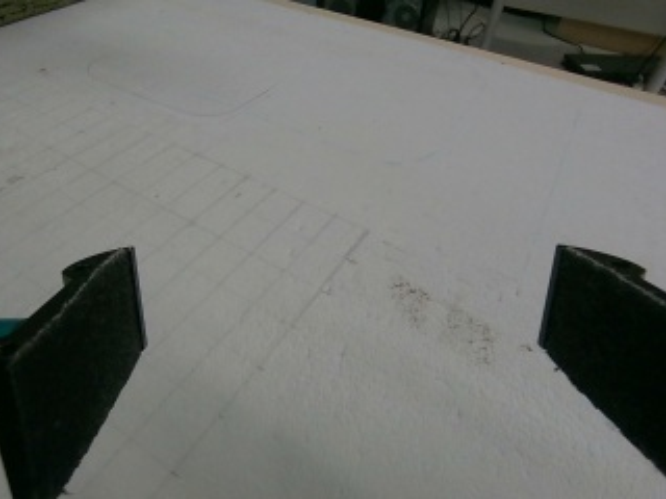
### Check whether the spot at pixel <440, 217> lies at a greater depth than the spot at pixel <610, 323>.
yes

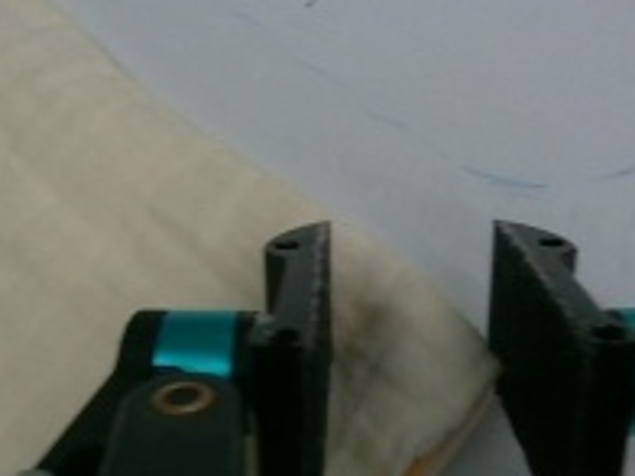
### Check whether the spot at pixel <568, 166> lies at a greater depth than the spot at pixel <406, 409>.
yes

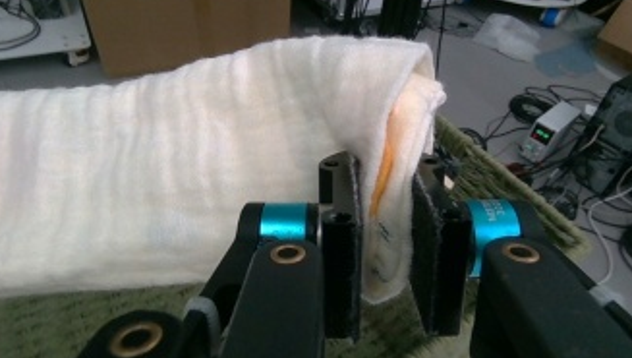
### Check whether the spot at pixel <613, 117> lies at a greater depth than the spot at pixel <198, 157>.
yes

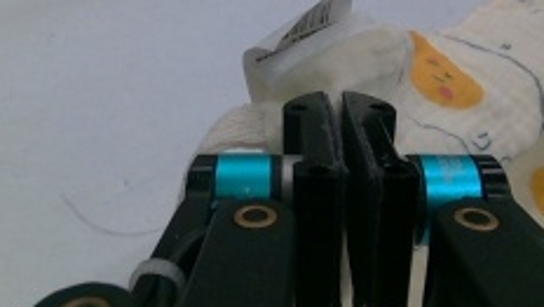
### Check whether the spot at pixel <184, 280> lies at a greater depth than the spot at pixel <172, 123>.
no

